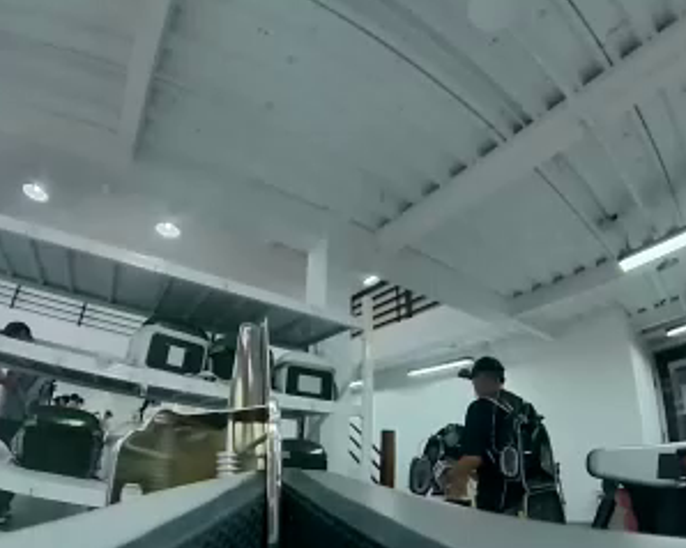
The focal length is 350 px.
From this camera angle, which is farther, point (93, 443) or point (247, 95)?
point (247, 95)

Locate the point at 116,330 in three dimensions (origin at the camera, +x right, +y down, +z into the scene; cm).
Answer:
(-344.4, 84.4, 452.6)

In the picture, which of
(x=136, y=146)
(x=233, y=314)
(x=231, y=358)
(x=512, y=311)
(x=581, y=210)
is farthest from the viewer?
(x=512, y=311)

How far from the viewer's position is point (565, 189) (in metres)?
2.400

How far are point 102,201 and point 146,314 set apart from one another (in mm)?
2147

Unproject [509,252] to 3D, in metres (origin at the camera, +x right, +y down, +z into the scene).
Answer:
(1.544, -0.211, 3.162)

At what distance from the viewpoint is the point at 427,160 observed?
2.215 meters

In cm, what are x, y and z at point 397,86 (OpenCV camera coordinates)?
(30.8, -98.6, 175.0)

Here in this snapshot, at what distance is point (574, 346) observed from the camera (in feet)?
14.120

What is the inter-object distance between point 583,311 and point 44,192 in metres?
6.573

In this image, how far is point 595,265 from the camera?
3.306 meters

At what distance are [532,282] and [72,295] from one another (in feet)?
13.384

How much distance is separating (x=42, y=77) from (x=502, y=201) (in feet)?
10.258

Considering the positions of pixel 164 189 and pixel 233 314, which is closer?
pixel 233 314

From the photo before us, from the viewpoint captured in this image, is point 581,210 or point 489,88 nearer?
point 489,88

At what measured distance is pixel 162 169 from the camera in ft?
6.450

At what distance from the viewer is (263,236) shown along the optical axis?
7.842ft

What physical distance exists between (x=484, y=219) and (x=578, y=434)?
10.651 ft

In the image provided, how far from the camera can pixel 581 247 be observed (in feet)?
9.972

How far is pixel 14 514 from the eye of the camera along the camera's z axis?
1663 millimetres

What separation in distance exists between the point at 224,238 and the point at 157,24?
8.439 ft

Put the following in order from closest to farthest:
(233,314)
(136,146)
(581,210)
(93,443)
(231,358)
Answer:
(93,443), (231,358), (233,314), (136,146), (581,210)

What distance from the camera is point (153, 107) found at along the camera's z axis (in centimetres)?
171.0
